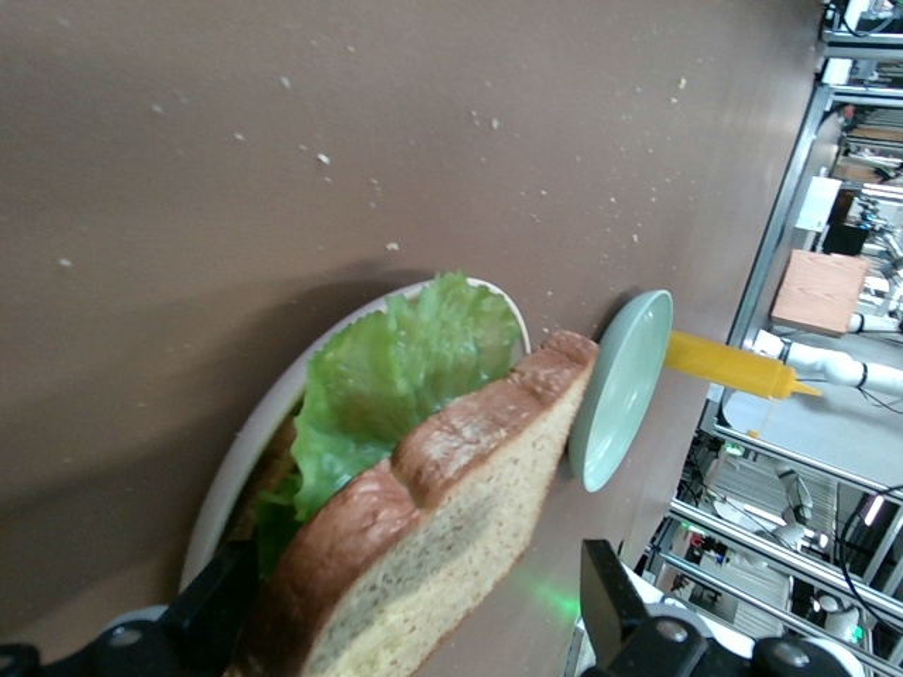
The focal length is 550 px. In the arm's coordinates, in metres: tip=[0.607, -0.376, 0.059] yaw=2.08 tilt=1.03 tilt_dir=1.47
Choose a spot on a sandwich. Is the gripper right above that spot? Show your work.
Sandwich: at (415, 528)
Spot straight below the gripper: (422, 551)
Error right in the image ≈ -0.013 m
Error up in the image ≈ 0.034 m
Image right, in the arm's axes = (cos(yaw), sin(yaw)) = (cos(2.08), sin(2.08)) = (-0.487, 0.873)
Image up, in the arm's axes = (-sin(yaw), cos(yaw)) = (-0.873, -0.487)
Move = error right · image right + error up · image up = -0.013 · (-0.487, 0.873) + 0.034 · (-0.873, -0.487) = (-0.023, -0.028) m
Goal = tip + move = (0.607, -0.376) + (-0.023, -0.028) = (0.584, -0.404) m
Distance to move = √((-0.023)² + (-0.028)²) = 0.036 m
Lined up (within 0.02 m)? 0.036 ≥ 0.02, so no
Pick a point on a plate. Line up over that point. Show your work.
Plate: at (287, 391)
Spot straight below the gripper: (422, 551)
Error right in the image ≈ -0.002 m
Error up in the image ≈ 0.042 m
Image right, in the arm's axes = (cos(yaw), sin(yaw)) = (cos(2.08), sin(2.08)) = (-0.487, 0.873)
Image up, in the arm's axes = (-sin(yaw), cos(yaw)) = (-0.873, -0.487)
Move = error right · image right + error up · image up = -0.002 · (-0.487, 0.873) + 0.042 · (-0.873, -0.487) = (-0.036, -0.022) m
Goal = tip + move = (0.607, -0.376) + (-0.036, -0.022) = (0.571, -0.398) m
Distance to move = √((-0.036)² + (-0.022)²) = 0.042 m
Lined up before the move (within 0.02 m)? 0.042 ≥ 0.02, so no
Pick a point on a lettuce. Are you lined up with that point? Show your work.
Lettuce: at (392, 367)
Spot straight below the gripper: (422, 551)
Error right in the image ≈ 0.021 m (as if seen from straight overhead; perspective puts the point's pixel left of the landing spot)
Error up in the image ≈ 0.046 m
Image right, in the arm's axes = (cos(yaw), sin(yaw)) = (cos(2.08), sin(2.08)) = (-0.487, 0.873)
Image up, in the arm's axes = (-sin(yaw), cos(yaw)) = (-0.873, -0.487)
Move = error right · image right + error up · image up = 0.021 · (-0.487, 0.873) + 0.046 · (-0.873, -0.487) = (-0.050, -0.004) m
Goal = tip + move = (0.607, -0.376) + (-0.050, -0.004) = (0.557, -0.380) m
Distance to move = √((-0.050)² + (-0.004)²) = 0.050 m
Lined up (within 0.02 m)? 0.050 ≥ 0.02, so no
